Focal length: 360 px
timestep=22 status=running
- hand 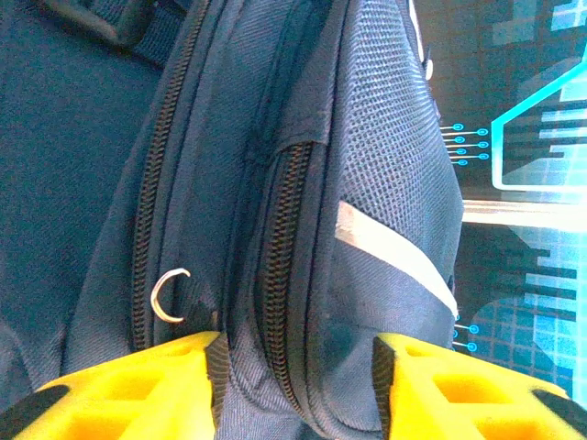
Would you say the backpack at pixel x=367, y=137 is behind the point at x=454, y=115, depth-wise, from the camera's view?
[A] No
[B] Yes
A
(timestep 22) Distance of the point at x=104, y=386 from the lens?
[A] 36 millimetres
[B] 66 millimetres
B
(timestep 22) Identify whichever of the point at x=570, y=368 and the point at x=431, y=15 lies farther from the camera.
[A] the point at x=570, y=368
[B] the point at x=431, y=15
A
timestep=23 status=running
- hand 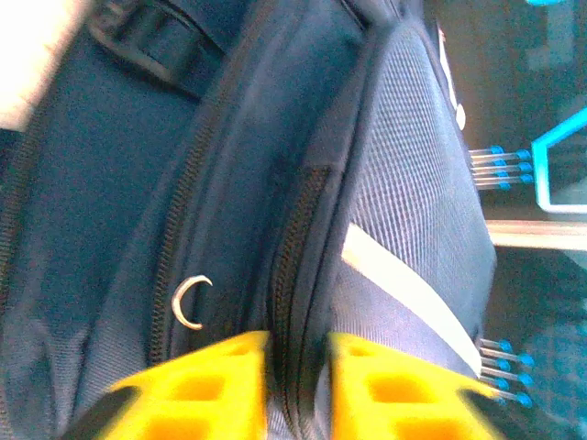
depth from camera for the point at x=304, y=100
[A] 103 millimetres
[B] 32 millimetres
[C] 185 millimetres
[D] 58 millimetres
A
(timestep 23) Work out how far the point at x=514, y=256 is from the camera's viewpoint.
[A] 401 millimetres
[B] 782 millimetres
B
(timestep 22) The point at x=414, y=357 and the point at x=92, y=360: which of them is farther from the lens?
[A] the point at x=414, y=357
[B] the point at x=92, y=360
B
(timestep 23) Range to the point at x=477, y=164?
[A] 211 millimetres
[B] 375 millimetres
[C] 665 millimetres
C
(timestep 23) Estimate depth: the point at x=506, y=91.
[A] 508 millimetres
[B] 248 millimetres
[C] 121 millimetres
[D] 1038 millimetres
A
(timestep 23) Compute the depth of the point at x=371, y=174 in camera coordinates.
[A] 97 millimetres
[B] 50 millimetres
A
